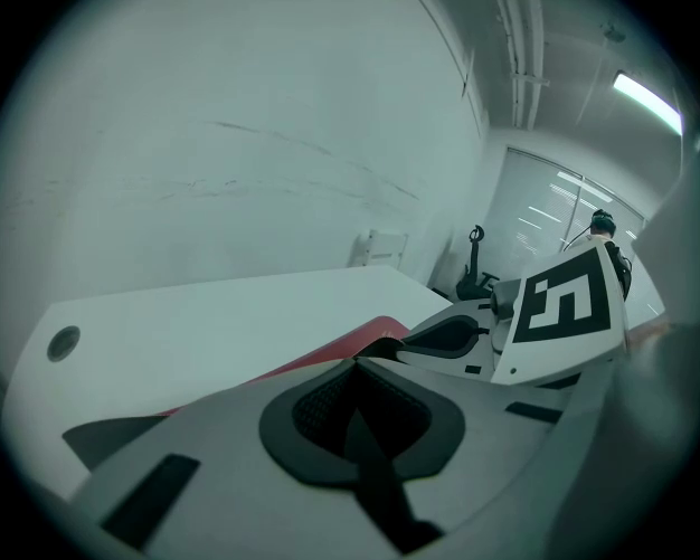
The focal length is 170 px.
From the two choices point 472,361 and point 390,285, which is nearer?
point 472,361

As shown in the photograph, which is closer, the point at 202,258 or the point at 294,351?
the point at 294,351

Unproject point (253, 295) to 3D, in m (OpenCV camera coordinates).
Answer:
(-0.163, 0.027, 0.261)

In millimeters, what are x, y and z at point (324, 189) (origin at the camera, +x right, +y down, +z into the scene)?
(-77, -280, 480)

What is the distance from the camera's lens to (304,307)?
0.273 m

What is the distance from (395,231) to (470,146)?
1328 mm

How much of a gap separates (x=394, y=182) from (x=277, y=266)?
23.86 inches

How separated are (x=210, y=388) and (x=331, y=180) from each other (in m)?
0.558

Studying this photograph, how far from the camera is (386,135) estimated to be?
0.519 m

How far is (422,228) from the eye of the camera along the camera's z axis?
3.632ft

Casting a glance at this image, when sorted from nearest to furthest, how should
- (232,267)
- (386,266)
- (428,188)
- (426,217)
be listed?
1. (232,267)
2. (386,266)
3. (428,188)
4. (426,217)

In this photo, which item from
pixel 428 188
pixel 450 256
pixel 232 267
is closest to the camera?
pixel 232 267

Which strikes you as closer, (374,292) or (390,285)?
(374,292)

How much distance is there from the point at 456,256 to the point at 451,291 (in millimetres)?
492

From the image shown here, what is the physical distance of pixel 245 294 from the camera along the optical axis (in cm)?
25.8

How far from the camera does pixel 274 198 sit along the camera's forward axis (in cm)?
39.1

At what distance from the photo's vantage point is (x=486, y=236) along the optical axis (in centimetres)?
177.4

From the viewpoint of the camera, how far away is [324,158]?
42.5 centimetres

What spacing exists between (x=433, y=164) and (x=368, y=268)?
0.854 meters

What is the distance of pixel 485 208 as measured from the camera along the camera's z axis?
169.6 centimetres

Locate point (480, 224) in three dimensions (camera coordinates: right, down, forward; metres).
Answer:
(1.666, -0.713, 1.786)

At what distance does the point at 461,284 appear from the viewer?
172.6 cm

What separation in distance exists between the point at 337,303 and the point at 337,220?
0.366 m
